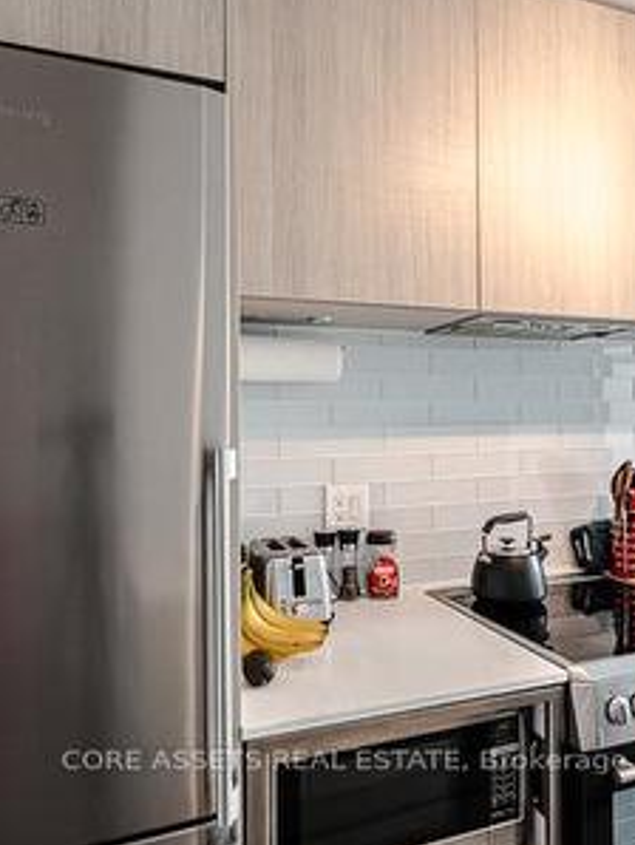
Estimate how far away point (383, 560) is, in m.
1.855
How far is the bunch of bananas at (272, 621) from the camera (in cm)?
133.1
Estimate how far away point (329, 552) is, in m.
1.826
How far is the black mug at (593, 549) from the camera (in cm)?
210.7
